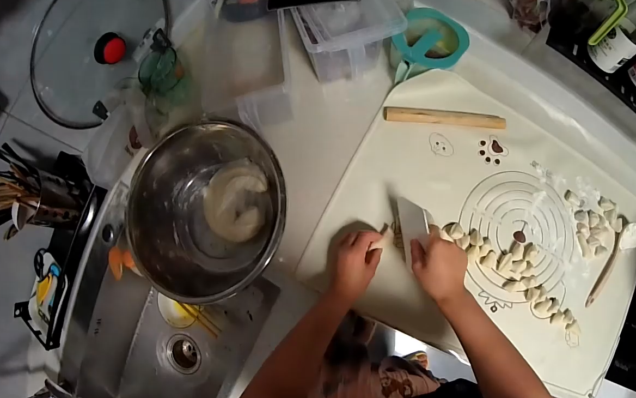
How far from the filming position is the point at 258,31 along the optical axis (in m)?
0.669

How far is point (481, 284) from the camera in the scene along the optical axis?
54.1 cm

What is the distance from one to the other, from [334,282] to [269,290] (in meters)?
0.141

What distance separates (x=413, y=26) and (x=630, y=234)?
0.647 m

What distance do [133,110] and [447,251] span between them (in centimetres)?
59.1

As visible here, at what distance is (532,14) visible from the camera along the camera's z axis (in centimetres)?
44.5

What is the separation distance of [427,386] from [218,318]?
0.541 meters

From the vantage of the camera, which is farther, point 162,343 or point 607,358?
point 162,343

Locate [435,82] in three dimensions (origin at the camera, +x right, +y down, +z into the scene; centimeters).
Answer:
(22.4, -23.6, 61.0)

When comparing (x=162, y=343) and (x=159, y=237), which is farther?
(x=162, y=343)

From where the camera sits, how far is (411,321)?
54.3 cm

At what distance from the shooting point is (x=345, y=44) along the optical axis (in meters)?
0.502

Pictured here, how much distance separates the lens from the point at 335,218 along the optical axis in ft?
1.960

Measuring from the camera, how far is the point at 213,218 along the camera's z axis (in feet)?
1.889

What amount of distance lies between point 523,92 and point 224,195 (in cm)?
65.2

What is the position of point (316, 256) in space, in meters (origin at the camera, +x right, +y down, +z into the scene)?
(-0.004, 0.100, 0.582)

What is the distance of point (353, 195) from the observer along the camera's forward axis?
1.970 ft

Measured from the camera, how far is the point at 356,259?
0.512m

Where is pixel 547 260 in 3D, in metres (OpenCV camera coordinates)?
(0.441, 0.115, 0.533)

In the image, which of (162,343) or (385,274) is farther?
(162,343)

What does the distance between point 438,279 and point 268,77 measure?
0.536m
